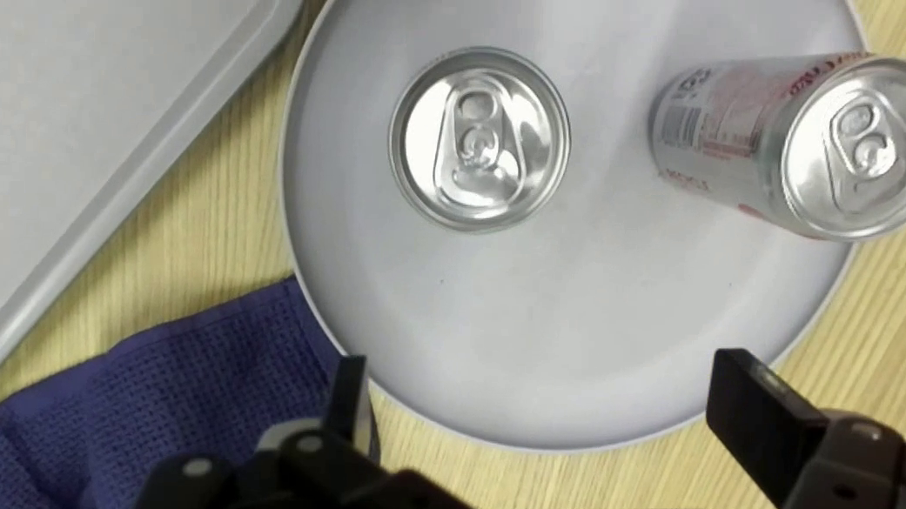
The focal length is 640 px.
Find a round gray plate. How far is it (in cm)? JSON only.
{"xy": [554, 340], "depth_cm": 32.4}
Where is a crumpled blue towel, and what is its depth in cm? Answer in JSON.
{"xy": [170, 399], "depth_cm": 29.0}
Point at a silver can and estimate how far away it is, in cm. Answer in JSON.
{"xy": [806, 144], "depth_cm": 18.9}
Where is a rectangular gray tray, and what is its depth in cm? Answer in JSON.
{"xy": [32, 131], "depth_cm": 29.6}
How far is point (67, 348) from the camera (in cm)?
33.5
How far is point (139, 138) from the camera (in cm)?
29.6
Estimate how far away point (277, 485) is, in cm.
10.9
